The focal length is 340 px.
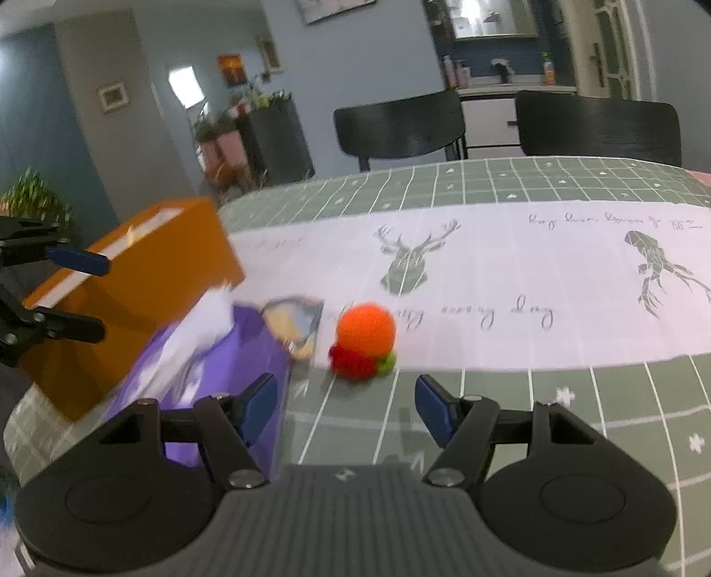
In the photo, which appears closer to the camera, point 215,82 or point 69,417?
point 69,417

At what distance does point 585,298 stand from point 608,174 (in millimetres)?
367

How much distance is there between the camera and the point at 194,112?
2.465 meters

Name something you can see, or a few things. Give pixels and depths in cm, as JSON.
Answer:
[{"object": "purple pack", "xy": [216, 361], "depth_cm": 17.1}, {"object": "white runner", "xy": [511, 284], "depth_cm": 28.3}, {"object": "green checked tablecloth", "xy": [579, 402], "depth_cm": 17.0}, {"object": "orange box", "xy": [143, 289], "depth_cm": 31.3}]

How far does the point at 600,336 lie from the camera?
0.669 feet

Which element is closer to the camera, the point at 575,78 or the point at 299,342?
the point at 299,342

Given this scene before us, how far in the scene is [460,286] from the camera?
0.299 metres

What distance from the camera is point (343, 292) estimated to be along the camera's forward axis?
0.339m

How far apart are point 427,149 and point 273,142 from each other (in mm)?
2500

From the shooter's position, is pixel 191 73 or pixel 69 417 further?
pixel 191 73

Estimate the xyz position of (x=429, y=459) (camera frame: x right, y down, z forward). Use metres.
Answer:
(0.043, 0.097, 0.173)

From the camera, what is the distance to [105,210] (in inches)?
70.08

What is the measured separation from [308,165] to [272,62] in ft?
4.826

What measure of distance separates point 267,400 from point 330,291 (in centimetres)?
23.9

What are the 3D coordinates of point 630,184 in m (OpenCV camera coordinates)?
(0.440, -0.171, 0.392)

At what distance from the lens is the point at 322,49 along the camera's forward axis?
1600 mm

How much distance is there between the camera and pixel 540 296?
259 millimetres

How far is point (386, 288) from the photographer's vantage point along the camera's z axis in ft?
1.067
